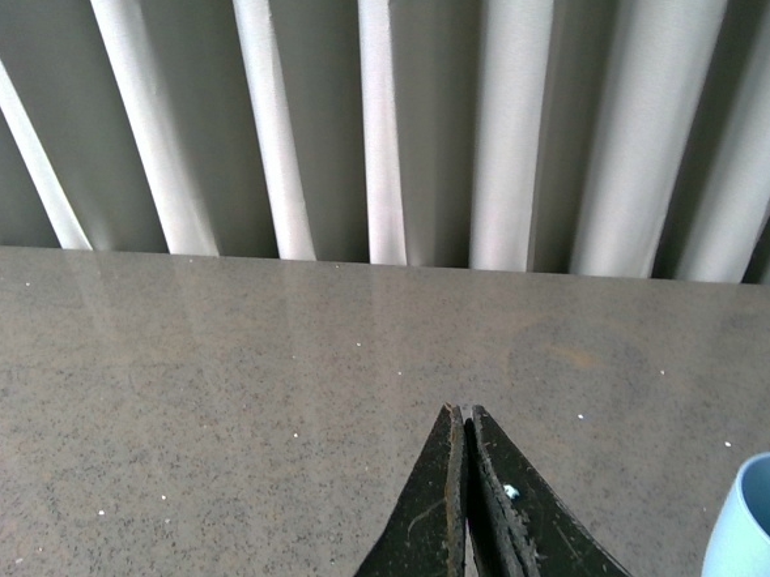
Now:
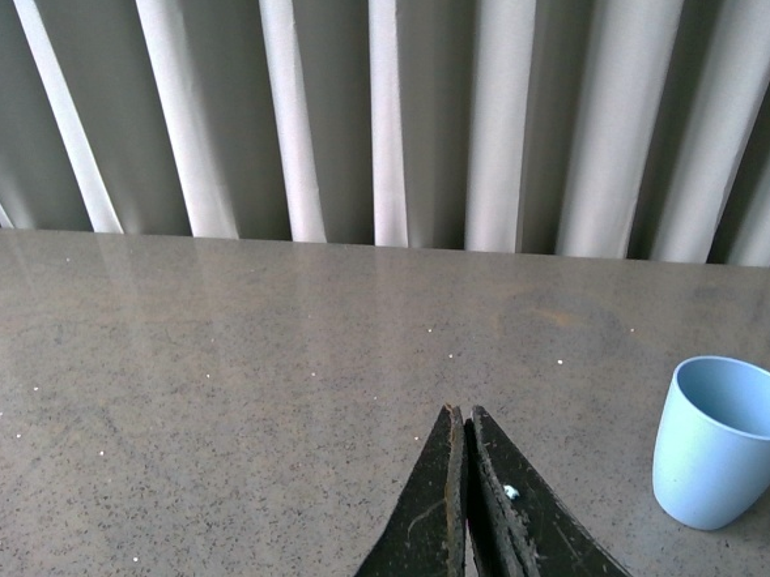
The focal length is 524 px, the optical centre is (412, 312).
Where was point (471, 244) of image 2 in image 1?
[477, 263]
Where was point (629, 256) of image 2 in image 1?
[654, 275]
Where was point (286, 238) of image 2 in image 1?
[272, 255]
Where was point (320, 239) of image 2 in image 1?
[309, 256]
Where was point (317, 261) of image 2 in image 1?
[304, 284]
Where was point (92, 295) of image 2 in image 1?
[50, 330]
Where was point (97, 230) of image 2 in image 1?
[64, 246]
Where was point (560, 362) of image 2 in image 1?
[581, 417]
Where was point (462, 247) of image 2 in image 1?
[466, 265]
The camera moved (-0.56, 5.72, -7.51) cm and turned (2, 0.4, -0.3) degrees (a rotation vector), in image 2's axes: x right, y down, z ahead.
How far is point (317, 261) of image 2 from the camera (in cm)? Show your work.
In image 1: (304, 284)
Lens distortion: small
Corrected for the turn = (304, 284) rotated by (-2, -0.4, 0.3) degrees = (300, 302)
Disparity in y = 302 - 261 = 41 px
Pixels from centre = 302 - 312 = -10 px
Depth = (focal length * move down - pixels from centre * move ahead) / disparity = (524 * 5.72 - (-10) * (-7.51)) / 41 = (2997.28 - 75.1) / 41 = 2922.18 / 41 = 71.3 cm
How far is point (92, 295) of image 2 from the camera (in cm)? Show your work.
In image 1: (50, 330)
Lens distortion: small
Corrected for the turn = (50, 330) rotated by (-2, -0.4, 0.3) degrees = (44, 347)
Disparity in y = 347 - 295 = 52 px
Pixels from centre = 347 - 312 = 35 px
Depth = (focal length * move down - pixels from centre * move ahead) / disparity = (524 * 5.72 - 35 * (-7.51)) / 52 = (2997.28 - (-262.85)) / 52 = 3260.13 / 52 = 62.7 cm
